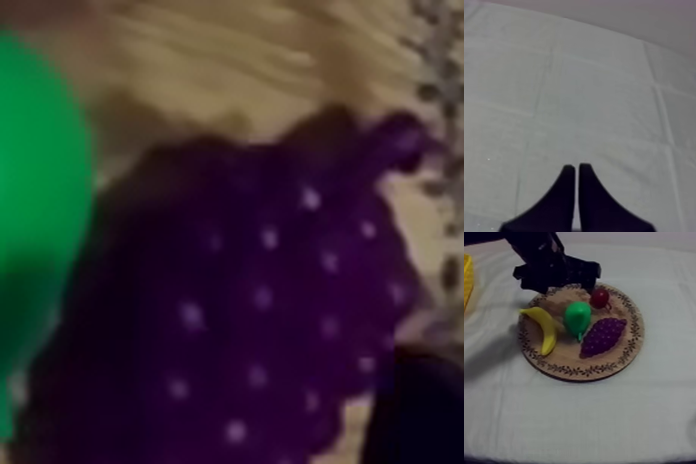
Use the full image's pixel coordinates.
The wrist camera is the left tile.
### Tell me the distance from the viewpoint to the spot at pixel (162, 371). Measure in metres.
About 0.255 metres

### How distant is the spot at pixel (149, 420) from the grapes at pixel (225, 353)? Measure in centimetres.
About 2.2 centimetres

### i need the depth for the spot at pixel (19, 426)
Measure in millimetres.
About 284 millimetres

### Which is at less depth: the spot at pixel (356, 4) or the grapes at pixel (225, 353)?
The grapes at pixel (225, 353)

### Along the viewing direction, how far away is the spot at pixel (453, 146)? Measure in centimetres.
About 32.2 centimetres

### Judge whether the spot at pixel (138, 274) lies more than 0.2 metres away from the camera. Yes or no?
Yes

